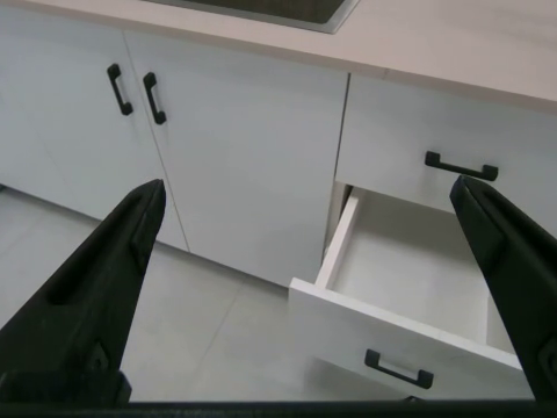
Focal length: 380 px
what is distance of pixel (485, 95) to the camera
1: 47 cm 2: 26 cm
1
Where along the depth axis is pixel (94, 28), counting from the camera?
1: 27 cm 2: 65 cm 3: 42 cm
2
From where this photo was taken, how far away is pixel (9, 144)?
1: 23 cm 2: 104 cm 3: 48 cm
2
From where this photo was taken, how far away is pixel (49, 21)?
1: 36 cm 2: 19 cm 3: 68 cm 4: 126 cm
3
Can you tell if pixel (398, 247) is closer to the camera than pixel (13, 166)?
1: No 2: Yes
2
Find the depth of pixel (1, 44).
1: 43 cm 2: 78 cm
2
What's the 3D distance pixel (13, 166) to pixel (398, 247)?
1: 241 cm 2: 110 cm
2
